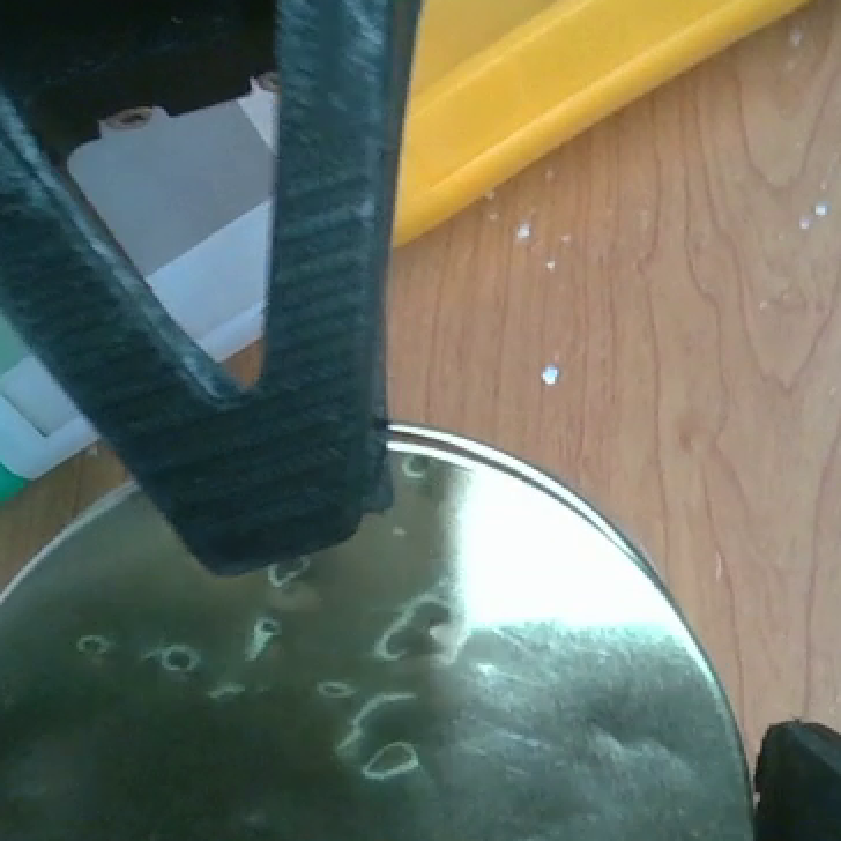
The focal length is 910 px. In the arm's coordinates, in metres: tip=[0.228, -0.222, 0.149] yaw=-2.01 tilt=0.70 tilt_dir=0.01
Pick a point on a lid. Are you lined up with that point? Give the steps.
Lid: pixel (333, 772)
Spot straight below the gripper: (353, 781)
Offset right in the image ~ 0.002 m
Offset up in the image ~ 0.002 m
Image right, in the arm's axes = (cos(yaw), sin(yaw)) = (cos(-2.01), sin(-2.01)) = (-0.425, -0.905)
Image up, in the arm's axes = (-sin(yaw), cos(yaw)) = (0.905, -0.425)
Move = offset right * image right + offset up * image up = 0.002 * (-0.425, -0.905) + 0.002 * (0.905, -0.425) = (0.001, -0.003) m
Target = tip + move = (0.228, -0.222) + (0.001, -0.003) = (0.229, -0.225) m
Length of the move = sqrt(0.001**2 + (-0.003)**2) = 0.003 m
Lined up (within 0.02 m)? 0.003 < 0.02, so yes
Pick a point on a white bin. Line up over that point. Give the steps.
White bin: pixel (172, 209)
Spot straight below the gripper: (353, 781)
Offset right in the image ~ -0.109 m
Offset up in the image ~ 0.144 m
Image right, in the arm's axes = (cos(yaw), sin(yaw)) = (cos(-2.01), sin(-2.01)) = (-0.425, -0.905)
Image up, in the arm's axes = (-sin(yaw), cos(yaw)) = (0.905, -0.425)
Move = offset right * image right + offset up * image up = -0.109 * (-0.425, -0.905) + 0.144 * (0.905, -0.425) = (0.177, 0.037) m
Target = tip + move = (0.228, -0.222) + (0.177, 0.037) = (0.405, -0.185) m
Length of the move = sqrt(0.177**2 + 0.037**2) = 0.181 m
Lined up before the move (within 0.02 m)? 0.181 >= 0.02, so no
